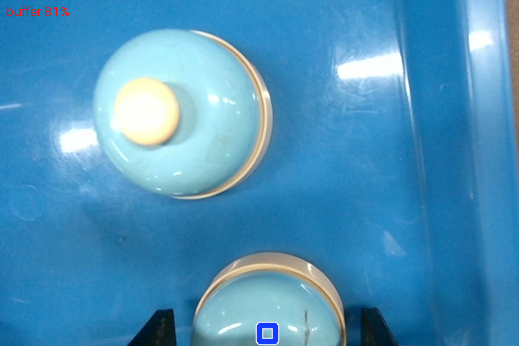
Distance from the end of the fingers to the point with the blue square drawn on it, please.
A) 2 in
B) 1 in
A
